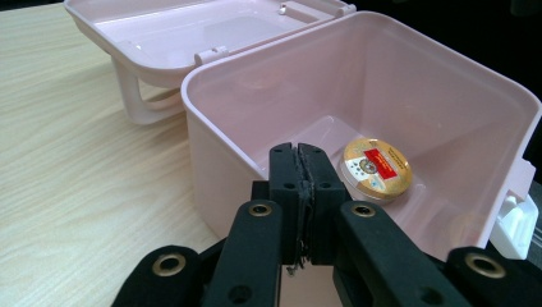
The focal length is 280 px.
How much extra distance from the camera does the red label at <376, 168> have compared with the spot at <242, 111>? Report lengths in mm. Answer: 52
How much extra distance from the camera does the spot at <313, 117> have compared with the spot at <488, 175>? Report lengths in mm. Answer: 87
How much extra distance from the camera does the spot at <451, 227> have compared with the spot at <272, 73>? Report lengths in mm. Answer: 51
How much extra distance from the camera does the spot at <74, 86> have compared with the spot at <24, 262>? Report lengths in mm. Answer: 112
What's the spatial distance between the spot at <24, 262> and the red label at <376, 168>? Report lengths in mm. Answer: 289
